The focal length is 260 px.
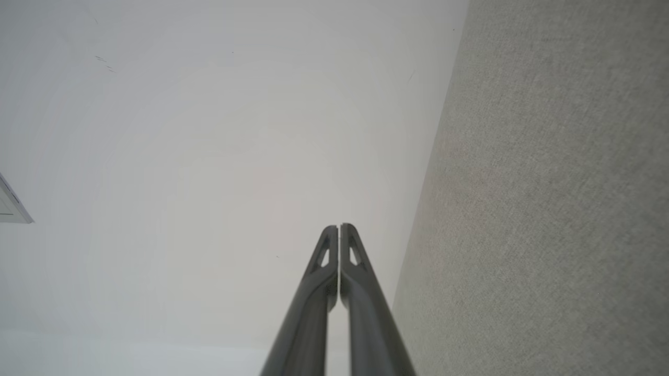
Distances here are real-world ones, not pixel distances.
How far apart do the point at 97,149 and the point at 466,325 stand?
2.320ft

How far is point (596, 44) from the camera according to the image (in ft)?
0.448

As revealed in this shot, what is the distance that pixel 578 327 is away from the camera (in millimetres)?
140

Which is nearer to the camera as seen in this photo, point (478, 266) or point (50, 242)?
point (478, 266)

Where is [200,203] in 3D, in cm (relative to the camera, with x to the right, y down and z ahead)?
(-30.6, 3.8, 59.5)

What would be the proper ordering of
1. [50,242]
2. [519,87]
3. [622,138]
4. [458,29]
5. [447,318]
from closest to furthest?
1. [622,138]
2. [519,87]
3. [447,318]
4. [458,29]
5. [50,242]

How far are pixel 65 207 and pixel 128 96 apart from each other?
1.030ft

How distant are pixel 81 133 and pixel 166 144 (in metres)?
0.166

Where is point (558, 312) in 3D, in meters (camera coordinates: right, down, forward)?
(0.136, 0.076, 0.153)

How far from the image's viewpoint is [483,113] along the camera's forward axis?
24.7cm

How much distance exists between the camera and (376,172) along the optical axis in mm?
580

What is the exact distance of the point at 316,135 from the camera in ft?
1.760

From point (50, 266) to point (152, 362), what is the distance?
408 mm

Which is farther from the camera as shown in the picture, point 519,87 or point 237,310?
point 237,310

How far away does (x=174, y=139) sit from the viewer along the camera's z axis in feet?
1.733

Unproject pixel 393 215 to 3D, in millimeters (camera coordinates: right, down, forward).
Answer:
(145, 69, 634)

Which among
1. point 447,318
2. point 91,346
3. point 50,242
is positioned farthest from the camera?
point 91,346

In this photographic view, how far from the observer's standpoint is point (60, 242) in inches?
23.48

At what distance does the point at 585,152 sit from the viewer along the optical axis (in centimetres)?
14.2

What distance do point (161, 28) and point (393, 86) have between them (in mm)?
430

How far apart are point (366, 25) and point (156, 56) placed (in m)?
0.384

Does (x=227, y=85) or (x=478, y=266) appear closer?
(x=478, y=266)

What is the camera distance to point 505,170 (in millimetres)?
209
